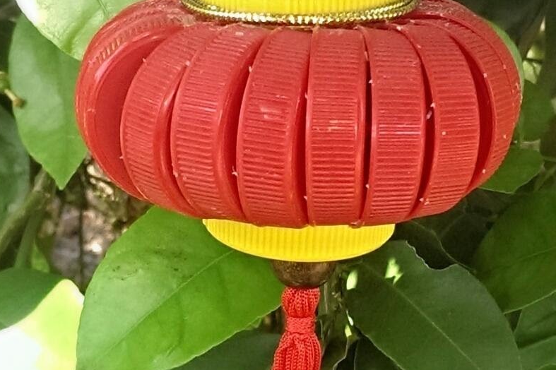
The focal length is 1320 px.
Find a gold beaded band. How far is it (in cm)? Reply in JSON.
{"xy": [301, 19], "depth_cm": 23.6}
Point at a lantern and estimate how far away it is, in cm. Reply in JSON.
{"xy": [298, 133], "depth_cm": 22.7}
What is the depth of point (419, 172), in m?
0.23
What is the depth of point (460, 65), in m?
0.24
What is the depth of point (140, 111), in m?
0.24
